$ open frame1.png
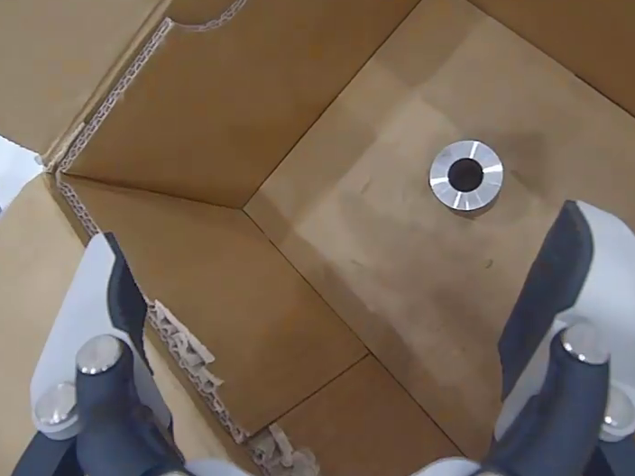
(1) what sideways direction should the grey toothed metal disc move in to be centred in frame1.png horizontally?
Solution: left
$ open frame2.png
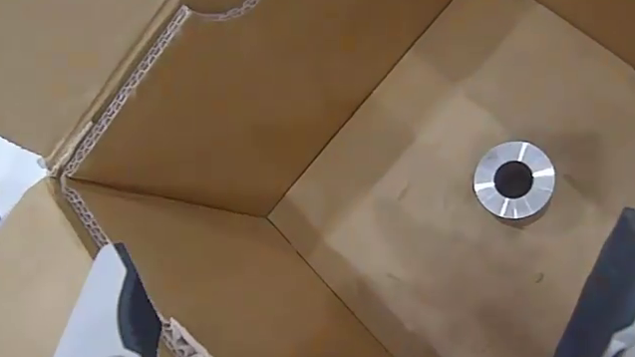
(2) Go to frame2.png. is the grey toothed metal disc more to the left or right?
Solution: right
